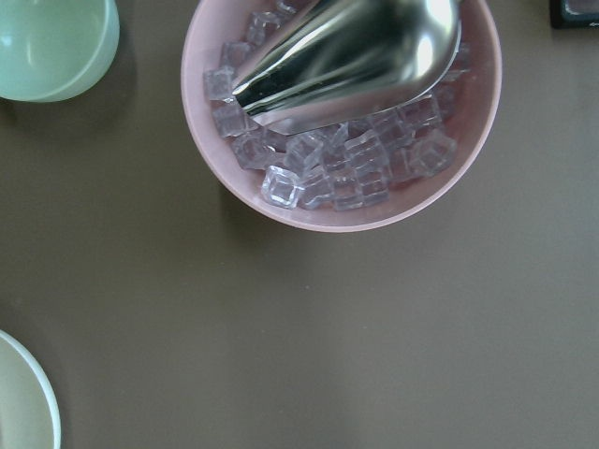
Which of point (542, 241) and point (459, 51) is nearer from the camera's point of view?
point (459, 51)

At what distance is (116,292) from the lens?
14.95 inches

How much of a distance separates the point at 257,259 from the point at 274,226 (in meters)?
0.03

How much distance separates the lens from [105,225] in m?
0.38

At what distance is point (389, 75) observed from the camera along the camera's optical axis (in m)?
0.27

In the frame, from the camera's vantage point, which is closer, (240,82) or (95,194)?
(240,82)

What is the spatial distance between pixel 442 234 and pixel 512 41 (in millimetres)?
166

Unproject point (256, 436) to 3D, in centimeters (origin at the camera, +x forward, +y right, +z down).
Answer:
(36.7, -3.7, 18.1)

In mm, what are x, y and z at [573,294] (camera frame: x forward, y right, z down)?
(343, 216, 56)

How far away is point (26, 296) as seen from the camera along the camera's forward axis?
38.8 centimetres

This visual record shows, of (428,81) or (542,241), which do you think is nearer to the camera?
(428,81)

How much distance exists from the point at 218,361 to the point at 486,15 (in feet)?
1.06

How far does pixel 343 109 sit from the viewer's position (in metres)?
0.28

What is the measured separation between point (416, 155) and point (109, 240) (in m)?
0.27

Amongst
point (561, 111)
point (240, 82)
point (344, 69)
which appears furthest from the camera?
point (561, 111)

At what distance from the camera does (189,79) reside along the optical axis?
28.3cm

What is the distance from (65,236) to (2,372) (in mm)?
132

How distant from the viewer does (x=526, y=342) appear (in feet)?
1.14

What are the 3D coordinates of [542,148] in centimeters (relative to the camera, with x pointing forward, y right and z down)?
(34.6, 19.3, -6.0)

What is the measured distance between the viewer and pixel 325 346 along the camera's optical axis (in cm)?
36.1

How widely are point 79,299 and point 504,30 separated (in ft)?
1.40

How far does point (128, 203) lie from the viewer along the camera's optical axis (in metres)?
0.38

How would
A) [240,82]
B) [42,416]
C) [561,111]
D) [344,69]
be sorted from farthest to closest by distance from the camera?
[42,416] → [561,111] → [240,82] → [344,69]
